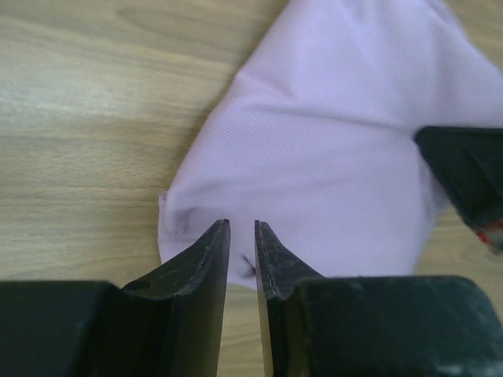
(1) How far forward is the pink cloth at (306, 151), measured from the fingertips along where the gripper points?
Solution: Roughly 0.062 m.
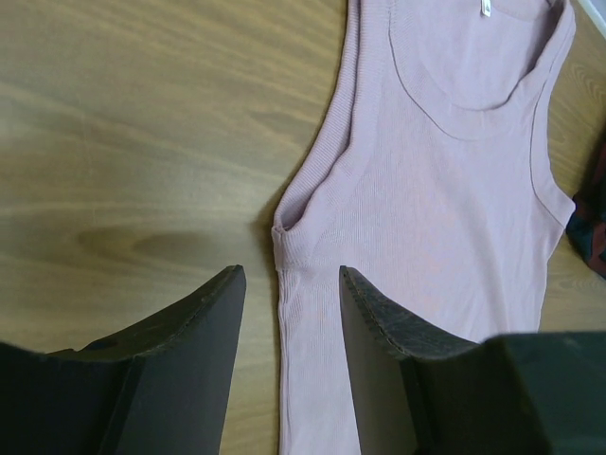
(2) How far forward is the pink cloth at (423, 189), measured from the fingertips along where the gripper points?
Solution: Roughly 0.123 m.
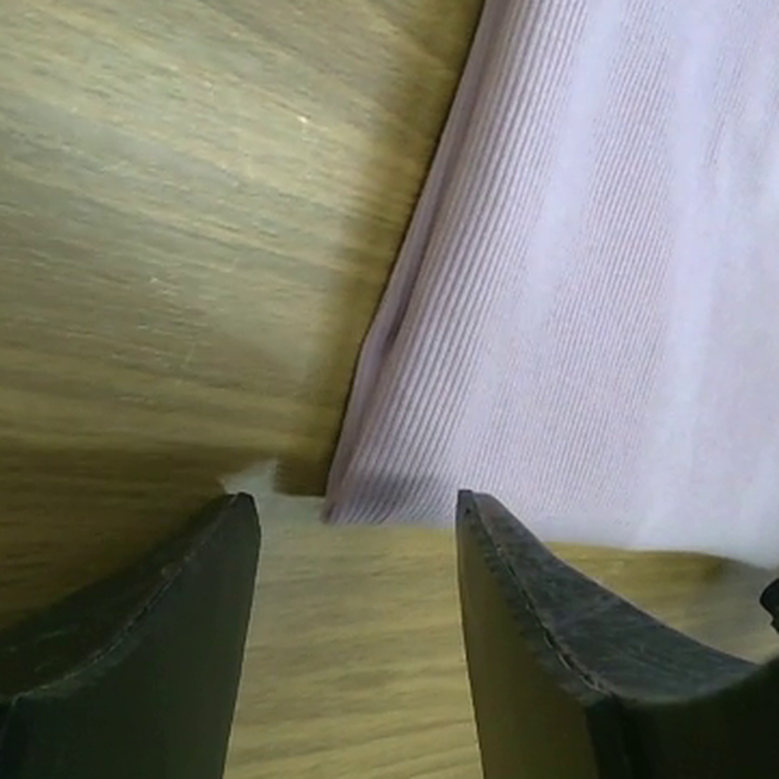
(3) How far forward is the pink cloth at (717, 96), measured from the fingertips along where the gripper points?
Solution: Roughly 0.100 m.
